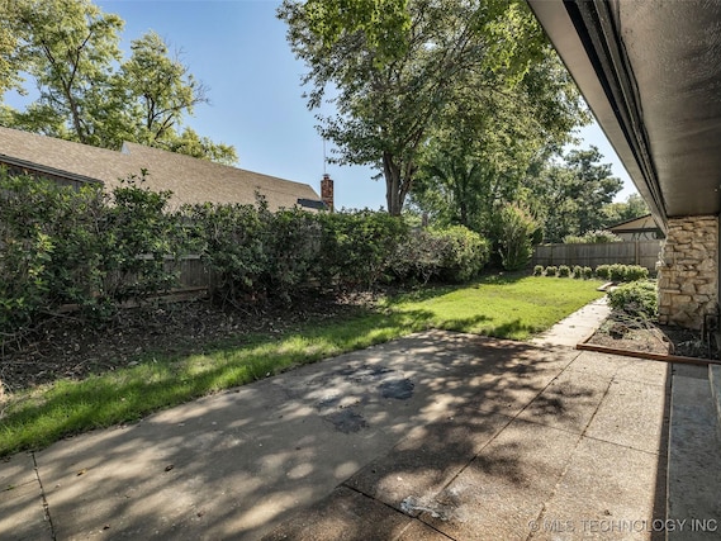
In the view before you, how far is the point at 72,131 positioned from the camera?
1942cm

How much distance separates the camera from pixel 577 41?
133cm

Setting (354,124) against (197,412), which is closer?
(197,412)

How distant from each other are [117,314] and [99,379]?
1357 millimetres

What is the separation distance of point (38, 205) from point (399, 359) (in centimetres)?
459

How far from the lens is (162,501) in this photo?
1880 mm

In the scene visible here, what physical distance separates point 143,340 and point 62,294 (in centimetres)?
106

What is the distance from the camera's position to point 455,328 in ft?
20.3

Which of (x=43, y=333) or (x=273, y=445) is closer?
(x=273, y=445)

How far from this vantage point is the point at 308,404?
3.16 metres

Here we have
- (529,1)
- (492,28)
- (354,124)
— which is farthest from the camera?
(354,124)

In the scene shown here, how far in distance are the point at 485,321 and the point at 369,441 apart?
4759mm

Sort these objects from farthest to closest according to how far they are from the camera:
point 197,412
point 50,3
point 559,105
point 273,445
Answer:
point 50,3
point 559,105
point 197,412
point 273,445

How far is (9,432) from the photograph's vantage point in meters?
2.52

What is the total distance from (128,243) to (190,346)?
1580mm

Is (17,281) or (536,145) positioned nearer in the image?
(17,281)

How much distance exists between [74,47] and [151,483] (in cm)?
2520

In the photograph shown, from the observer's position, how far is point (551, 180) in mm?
32034

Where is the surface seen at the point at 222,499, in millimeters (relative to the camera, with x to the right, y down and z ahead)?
(-751, 1244, 1898)

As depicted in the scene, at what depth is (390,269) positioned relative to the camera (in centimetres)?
1025

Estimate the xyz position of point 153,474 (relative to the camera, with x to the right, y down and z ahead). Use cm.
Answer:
(-126, 124, 212)

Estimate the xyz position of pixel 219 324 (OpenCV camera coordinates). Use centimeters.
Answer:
(-225, 87, 558)

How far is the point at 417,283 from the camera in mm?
11384
